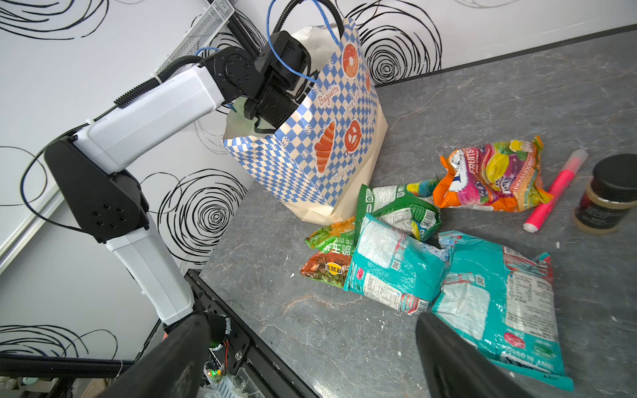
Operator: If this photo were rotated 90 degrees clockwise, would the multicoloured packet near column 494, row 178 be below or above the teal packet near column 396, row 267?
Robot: Below
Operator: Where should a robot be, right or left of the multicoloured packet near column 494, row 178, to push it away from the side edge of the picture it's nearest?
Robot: Right
